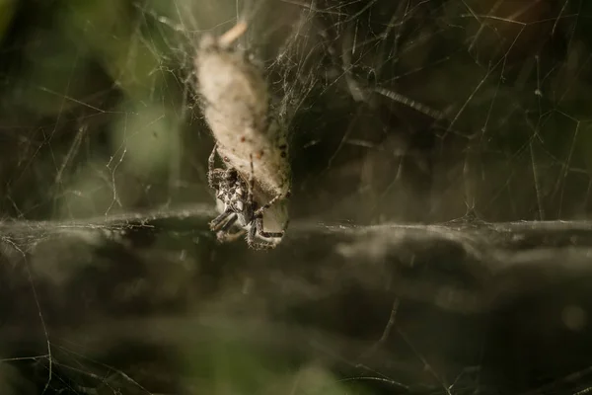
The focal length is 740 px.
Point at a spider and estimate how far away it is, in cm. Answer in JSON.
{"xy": [239, 206], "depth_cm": 13.0}
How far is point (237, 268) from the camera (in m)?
0.16
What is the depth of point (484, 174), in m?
0.15
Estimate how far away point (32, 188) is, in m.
0.15
